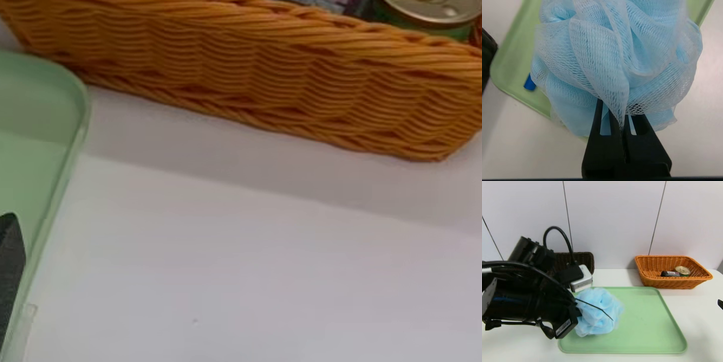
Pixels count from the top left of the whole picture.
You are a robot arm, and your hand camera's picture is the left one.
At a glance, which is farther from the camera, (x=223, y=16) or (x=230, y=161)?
(x=230, y=161)

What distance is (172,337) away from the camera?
0.988 feet

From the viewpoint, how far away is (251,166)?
0.37 m

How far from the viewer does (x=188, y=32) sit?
1.085ft

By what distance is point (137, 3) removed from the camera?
30.8cm

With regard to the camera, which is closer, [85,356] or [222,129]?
[85,356]

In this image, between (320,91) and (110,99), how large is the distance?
0.347ft

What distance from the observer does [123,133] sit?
37.3cm

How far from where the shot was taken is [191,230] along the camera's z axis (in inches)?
13.36

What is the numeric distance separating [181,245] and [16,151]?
0.289ft

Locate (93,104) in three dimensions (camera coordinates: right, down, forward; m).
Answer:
(-0.072, -0.036, 0.382)

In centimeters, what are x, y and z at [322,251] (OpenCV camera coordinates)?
(3.7, 3.2, 34.3)

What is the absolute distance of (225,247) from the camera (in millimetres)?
336

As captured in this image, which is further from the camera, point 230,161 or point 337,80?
point 230,161

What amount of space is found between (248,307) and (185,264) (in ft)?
0.11

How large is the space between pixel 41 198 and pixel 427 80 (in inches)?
6.74

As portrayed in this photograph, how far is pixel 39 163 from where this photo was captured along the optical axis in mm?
349

